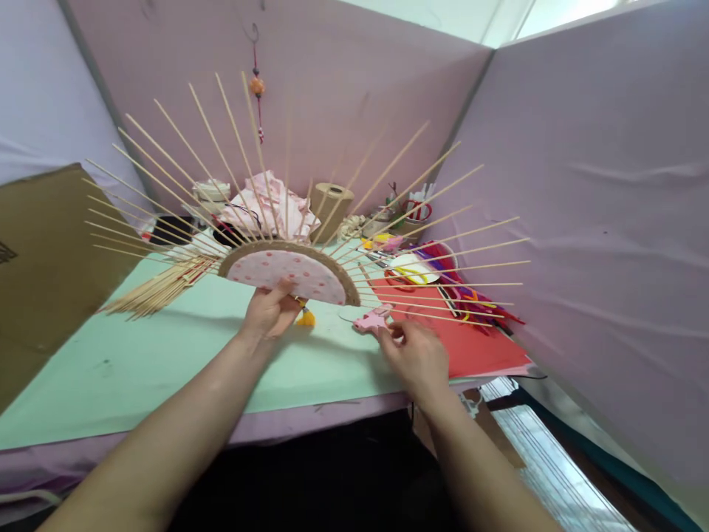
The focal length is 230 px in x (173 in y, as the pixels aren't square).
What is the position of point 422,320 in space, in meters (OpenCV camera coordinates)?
(0.137, 0.146, 0.479)

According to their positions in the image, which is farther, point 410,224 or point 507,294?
point 410,224

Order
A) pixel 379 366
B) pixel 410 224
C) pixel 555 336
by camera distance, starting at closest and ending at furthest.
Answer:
pixel 379 366 < pixel 555 336 < pixel 410 224

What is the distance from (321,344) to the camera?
0.395m

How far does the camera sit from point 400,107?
794 mm

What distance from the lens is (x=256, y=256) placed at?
11.82 inches

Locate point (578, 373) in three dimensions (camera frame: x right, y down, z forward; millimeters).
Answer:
(353, 226, 388)

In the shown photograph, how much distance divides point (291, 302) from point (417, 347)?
19.5 centimetres

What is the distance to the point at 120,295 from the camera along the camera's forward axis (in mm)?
400

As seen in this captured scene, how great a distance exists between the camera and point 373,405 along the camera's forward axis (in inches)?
12.99

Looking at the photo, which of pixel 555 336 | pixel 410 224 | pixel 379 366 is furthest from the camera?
pixel 410 224

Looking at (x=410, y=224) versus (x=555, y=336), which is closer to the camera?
(x=555, y=336)

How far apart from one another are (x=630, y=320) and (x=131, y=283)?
811mm

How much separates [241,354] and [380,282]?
36.2 cm

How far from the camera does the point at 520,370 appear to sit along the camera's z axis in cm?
42.8

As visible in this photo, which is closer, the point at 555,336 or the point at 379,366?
the point at 379,366

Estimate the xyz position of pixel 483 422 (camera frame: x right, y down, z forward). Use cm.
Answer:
(37.0, 60.1, 69.3)

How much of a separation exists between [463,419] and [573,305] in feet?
0.950

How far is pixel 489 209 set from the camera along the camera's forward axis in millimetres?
532

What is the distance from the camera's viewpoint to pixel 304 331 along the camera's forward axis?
0.409m

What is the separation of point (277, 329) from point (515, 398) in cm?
90.3

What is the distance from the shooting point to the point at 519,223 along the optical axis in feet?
1.539

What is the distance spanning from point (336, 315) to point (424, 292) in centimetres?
23.5
